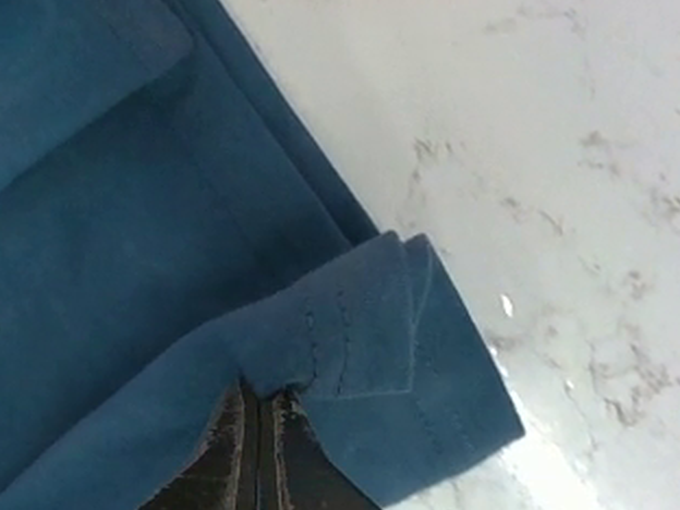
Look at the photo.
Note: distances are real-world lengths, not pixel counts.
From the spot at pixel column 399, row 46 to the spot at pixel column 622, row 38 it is 0.051 meters.
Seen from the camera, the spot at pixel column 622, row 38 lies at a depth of 0.203 meters.
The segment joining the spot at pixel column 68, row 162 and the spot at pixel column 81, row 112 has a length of 0.012 meters.
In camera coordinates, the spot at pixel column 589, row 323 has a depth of 0.204 meters.
